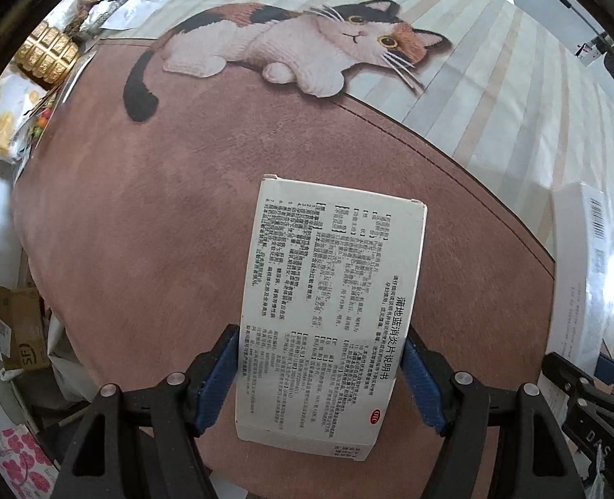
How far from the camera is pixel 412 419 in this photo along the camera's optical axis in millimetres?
138

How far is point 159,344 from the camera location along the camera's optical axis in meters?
0.158

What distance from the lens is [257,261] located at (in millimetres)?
111

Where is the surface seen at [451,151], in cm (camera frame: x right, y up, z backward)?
(10.0, 7.0, -14.8)

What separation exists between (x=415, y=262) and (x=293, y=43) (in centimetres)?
20.6

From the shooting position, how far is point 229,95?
0.168 metres

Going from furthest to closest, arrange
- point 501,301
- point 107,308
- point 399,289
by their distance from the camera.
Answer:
1. point 107,308
2. point 501,301
3. point 399,289

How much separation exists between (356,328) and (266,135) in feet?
0.442

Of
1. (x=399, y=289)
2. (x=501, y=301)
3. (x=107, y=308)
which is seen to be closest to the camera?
(x=399, y=289)

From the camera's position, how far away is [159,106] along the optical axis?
0.576ft

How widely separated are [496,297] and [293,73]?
8.73 inches

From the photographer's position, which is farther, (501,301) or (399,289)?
(501,301)

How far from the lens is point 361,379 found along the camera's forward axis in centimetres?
10.0

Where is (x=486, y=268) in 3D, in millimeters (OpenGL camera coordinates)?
(120, -12, -140)

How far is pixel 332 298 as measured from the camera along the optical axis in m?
0.106

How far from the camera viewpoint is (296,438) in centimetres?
10.3

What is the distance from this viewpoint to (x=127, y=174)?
0.172m

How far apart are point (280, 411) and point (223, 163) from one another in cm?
15.5

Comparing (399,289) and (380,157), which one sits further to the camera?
(380,157)

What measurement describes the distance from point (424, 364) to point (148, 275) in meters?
0.182

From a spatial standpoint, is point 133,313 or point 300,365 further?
point 133,313

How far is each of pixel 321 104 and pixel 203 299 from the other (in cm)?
15.5

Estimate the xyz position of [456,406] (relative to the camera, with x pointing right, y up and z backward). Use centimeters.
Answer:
(4.5, -4.8, -5.7)
